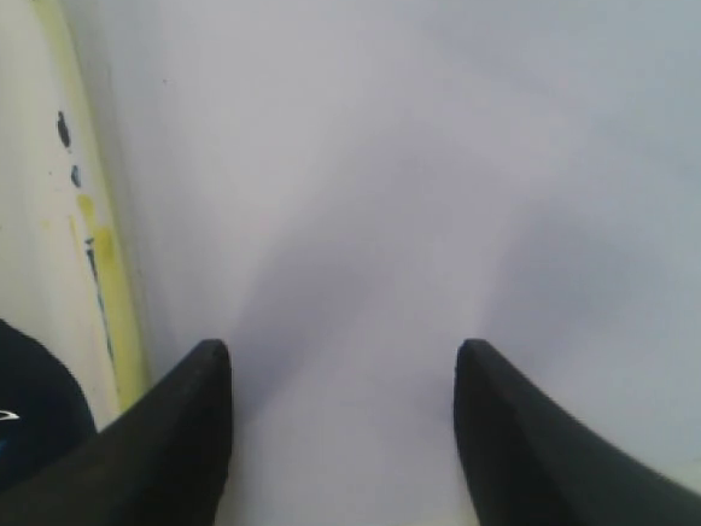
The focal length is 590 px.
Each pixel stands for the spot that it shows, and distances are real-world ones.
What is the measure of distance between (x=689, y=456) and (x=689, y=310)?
3.1cm

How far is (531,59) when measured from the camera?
0.143m

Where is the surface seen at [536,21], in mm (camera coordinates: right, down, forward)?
(45, -59, 144)

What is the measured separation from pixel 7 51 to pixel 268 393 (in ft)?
0.322

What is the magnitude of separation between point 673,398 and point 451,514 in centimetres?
5.4

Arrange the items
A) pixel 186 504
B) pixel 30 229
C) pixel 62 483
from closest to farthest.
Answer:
1. pixel 62 483
2. pixel 186 504
3. pixel 30 229

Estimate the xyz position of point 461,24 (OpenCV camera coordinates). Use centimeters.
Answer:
(2.7, -5.8, 14.3)

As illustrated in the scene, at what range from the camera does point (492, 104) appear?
141 mm

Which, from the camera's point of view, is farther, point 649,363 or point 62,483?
point 649,363

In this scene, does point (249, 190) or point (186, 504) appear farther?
point (249, 190)

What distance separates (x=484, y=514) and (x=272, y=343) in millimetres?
55

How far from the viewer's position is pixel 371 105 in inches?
5.53

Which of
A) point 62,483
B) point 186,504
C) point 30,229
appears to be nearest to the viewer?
point 62,483

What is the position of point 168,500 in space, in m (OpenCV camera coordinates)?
(-0.025, 0.032, 0.082)

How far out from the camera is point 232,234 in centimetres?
13.6

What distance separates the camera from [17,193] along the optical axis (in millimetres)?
133

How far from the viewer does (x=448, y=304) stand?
136 millimetres

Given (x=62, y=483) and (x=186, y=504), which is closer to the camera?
(x=62, y=483)

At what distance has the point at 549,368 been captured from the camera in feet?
0.441

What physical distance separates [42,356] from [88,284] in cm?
2.0

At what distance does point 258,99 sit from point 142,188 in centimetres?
3.4

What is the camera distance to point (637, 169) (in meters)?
0.140

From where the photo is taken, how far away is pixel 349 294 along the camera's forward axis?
0.444 feet
